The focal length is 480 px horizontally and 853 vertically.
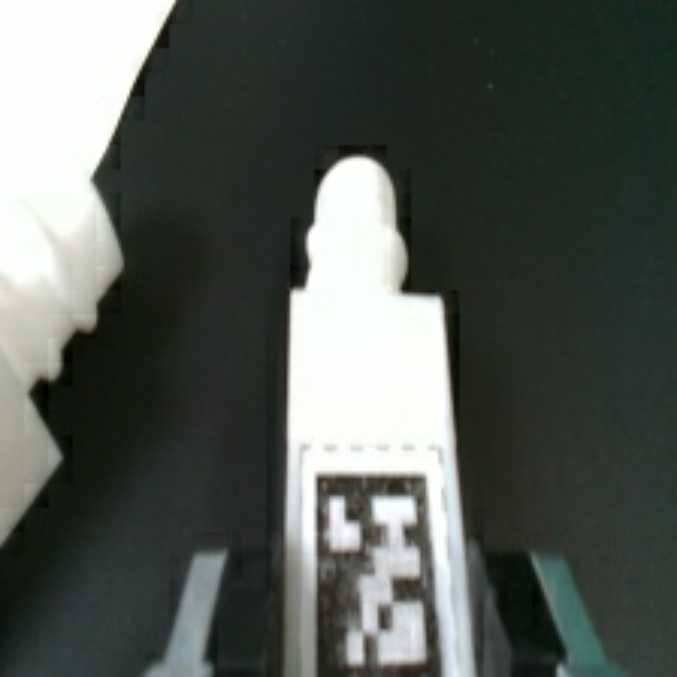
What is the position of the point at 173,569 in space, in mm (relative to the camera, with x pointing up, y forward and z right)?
(-29, 104, -37)

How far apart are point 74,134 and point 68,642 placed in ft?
0.263

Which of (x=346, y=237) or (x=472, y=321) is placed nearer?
(x=346, y=237)

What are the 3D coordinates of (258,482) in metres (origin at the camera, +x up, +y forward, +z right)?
(-0.020, 0.112, -0.020)

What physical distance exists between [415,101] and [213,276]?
73 millimetres

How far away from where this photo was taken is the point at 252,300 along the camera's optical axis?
0.416 ft

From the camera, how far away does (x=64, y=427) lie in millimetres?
111

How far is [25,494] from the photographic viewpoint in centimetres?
10.2

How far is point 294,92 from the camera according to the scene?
0.152 m

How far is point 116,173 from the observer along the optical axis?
13.4cm

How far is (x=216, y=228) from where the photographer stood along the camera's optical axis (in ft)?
0.435

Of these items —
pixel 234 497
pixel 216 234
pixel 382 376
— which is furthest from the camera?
pixel 216 234

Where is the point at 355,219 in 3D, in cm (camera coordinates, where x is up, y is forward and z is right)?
(1.3, 9.6, 0.2)

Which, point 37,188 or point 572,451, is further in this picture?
point 572,451

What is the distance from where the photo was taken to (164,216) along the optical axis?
0.433 feet

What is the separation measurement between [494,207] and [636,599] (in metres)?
0.070

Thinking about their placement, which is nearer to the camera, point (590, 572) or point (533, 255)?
point (590, 572)

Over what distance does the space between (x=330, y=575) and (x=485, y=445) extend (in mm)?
64

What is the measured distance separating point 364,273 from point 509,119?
0.091 metres

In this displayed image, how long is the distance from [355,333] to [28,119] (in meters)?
0.110

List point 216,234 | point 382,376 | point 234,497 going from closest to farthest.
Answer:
1. point 382,376
2. point 234,497
3. point 216,234

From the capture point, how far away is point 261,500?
0.111 m

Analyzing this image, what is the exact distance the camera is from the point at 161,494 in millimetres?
109
